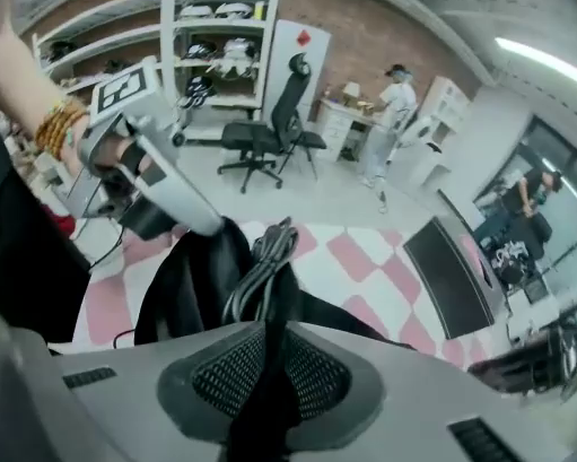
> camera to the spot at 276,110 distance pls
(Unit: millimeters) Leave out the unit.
1380
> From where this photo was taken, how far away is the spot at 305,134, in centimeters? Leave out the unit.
176.9
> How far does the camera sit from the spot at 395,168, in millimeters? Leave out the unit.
2867
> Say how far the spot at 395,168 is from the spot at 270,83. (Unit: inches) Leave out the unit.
102.0
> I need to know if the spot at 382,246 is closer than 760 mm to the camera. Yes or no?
yes
